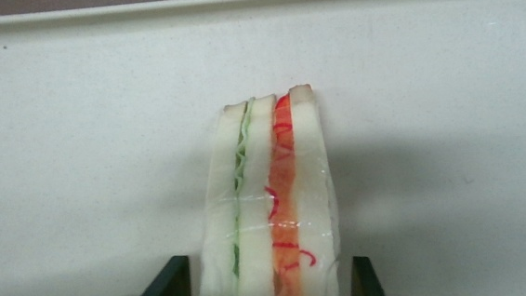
Question: What is the two-direction offset between the gripper axis and the tray at 465,63?
(A) left: 101 mm, up: 94 mm (B) left: 101 mm, down: 94 mm (C) right: 101 mm, up: 94 mm (D) right: 101 mm, down: 94 mm
Answer: (C) right: 101 mm, up: 94 mm

Question: Using the camera on the wrist, should the hand be nudged up or down to point right at the sandwich at 269,232?
(A) down (B) up
Answer: (B) up

Question: Need depth of the tray at 465,63 from the camera.
(A) 303 mm (B) 192 mm
Answer: (B) 192 mm

Question: Depth estimate for the sandwich at 269,232, please.
(A) 123 mm (B) 69 mm (C) 217 mm (D) 39 mm
Answer: (A) 123 mm

